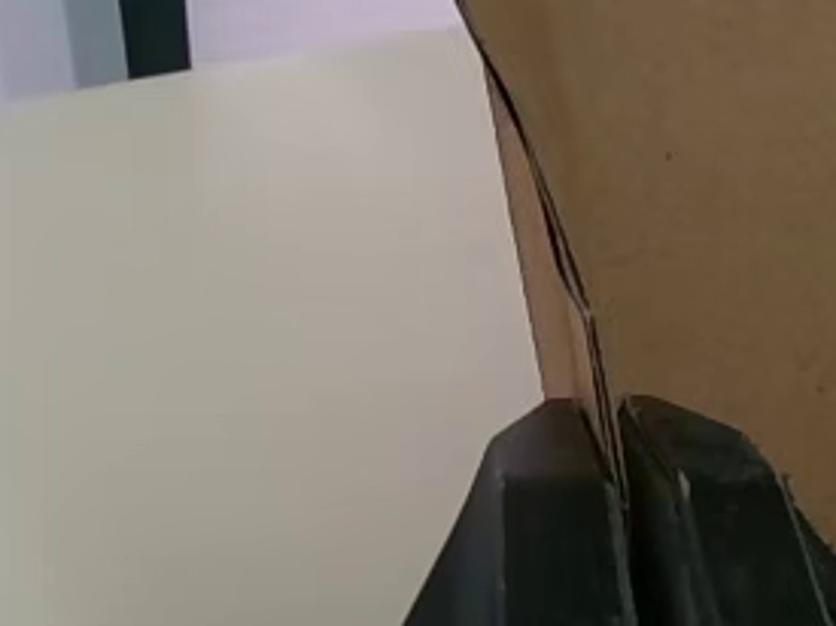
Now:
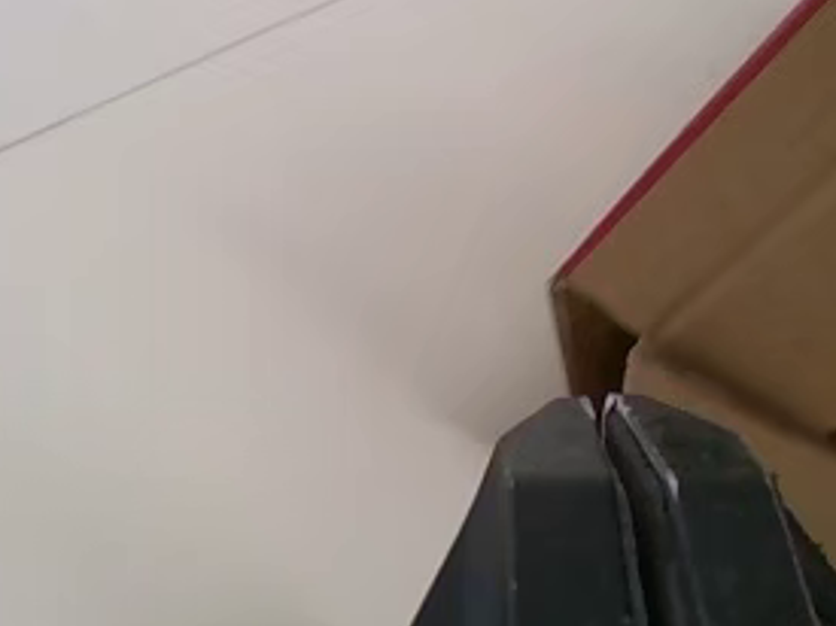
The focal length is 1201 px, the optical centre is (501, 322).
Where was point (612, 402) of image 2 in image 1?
on the gripper
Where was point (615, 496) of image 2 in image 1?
on the gripper
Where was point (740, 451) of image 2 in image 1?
on the gripper
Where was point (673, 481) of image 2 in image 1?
on the gripper
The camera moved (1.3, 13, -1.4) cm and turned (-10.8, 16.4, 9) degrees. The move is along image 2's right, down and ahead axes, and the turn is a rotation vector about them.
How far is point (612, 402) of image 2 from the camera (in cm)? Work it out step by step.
In image 1: it moves with the camera, so can't triangulate
Depth by eye ~ 8.9 cm
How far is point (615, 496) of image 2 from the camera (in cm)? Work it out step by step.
In image 1: it moves with the camera, so can't triangulate
Depth by eye ~ 7.5 cm
